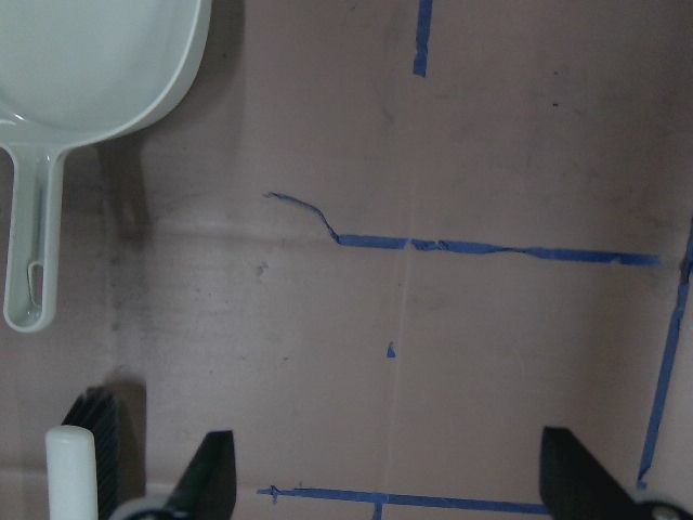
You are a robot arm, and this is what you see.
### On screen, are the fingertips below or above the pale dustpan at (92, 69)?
below

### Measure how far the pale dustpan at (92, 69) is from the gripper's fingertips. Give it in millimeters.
approx. 382 millimeters

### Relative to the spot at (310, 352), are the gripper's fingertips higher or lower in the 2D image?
lower

